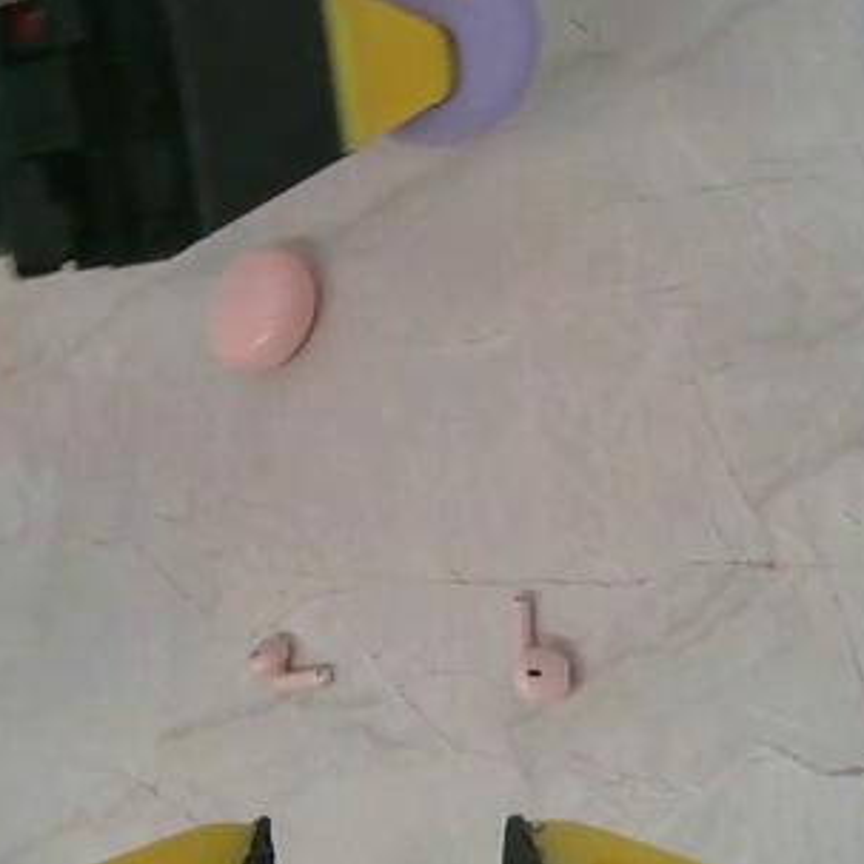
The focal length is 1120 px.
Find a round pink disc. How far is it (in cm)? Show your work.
Location: (263, 297)
Opposite edges: (262, 249), (262, 369)
Apparent span = 369 - 249 = 120 px
Actual span ≈ 4.7 cm
Distance = focal length · actual span / apparent span = 1120 · 4.7 / 120 = 43.9 cm
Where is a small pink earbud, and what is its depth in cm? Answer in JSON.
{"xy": [543, 668], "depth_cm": 31.1}
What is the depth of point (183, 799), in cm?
39.7
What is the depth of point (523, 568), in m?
0.33
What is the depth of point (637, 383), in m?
0.33
